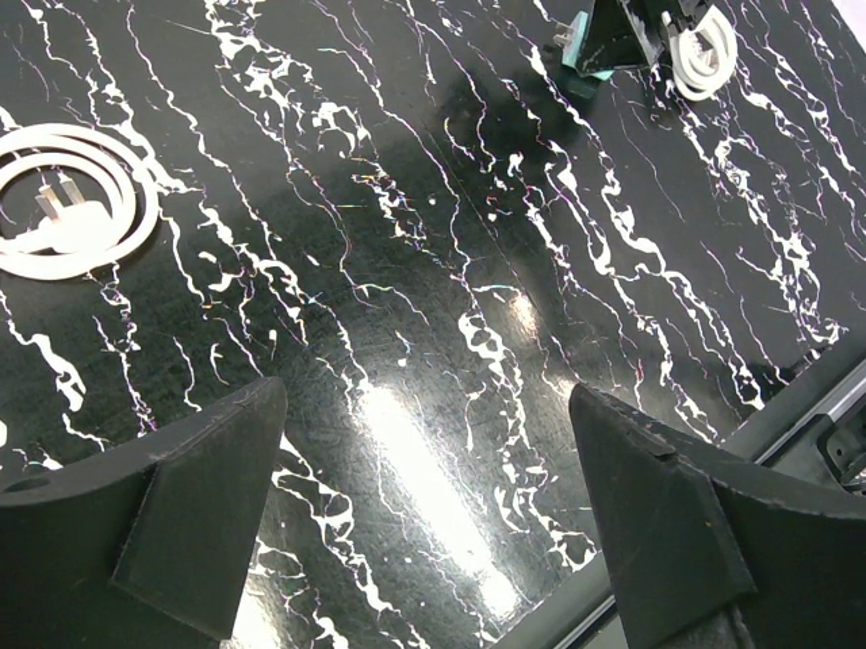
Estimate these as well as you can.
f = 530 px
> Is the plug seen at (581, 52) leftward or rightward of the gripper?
right
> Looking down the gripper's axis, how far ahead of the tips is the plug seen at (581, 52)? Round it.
Roughly 14 inches ahead of the tips.
